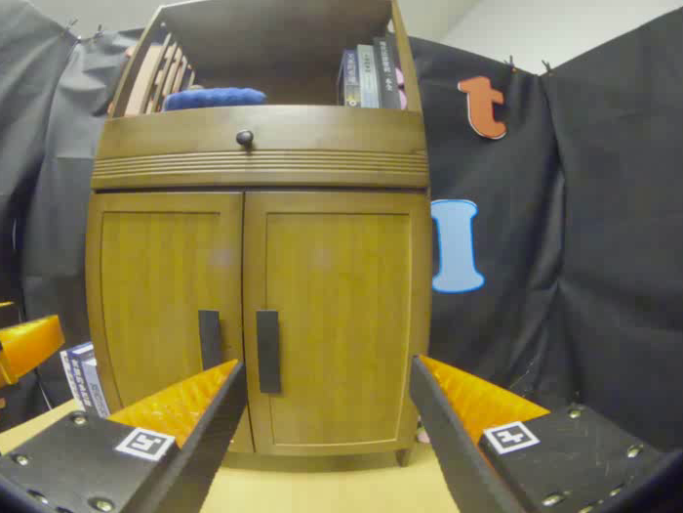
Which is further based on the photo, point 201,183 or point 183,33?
point 183,33

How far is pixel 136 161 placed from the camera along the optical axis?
422 millimetres

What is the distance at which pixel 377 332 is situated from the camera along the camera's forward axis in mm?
472

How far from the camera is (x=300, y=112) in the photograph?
473mm

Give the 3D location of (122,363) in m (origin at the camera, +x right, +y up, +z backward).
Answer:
(-0.373, -0.222, -0.417)

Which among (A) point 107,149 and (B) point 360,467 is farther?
(B) point 360,467

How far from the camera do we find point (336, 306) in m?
0.47

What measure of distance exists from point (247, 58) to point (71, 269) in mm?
931

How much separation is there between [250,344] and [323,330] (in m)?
0.12

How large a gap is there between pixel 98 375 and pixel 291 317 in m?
0.40

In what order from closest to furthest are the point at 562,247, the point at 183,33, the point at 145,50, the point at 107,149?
1. the point at 107,149
2. the point at 145,50
3. the point at 183,33
4. the point at 562,247

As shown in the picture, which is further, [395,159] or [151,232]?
[395,159]

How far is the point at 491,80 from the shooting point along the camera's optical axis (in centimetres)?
101.4

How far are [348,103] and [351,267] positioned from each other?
43.6cm

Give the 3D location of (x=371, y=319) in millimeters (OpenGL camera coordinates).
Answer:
(46, -109, -471)

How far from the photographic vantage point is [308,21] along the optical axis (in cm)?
65.3

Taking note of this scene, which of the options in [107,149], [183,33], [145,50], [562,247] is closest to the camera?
[107,149]

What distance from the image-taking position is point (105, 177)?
411 millimetres

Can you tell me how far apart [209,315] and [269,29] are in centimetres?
89.3

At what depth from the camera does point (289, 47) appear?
76.6 centimetres

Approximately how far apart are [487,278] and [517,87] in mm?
959

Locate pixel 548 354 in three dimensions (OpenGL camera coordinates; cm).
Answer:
(83.3, -45.9, -100.5)

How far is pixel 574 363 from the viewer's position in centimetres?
88.3
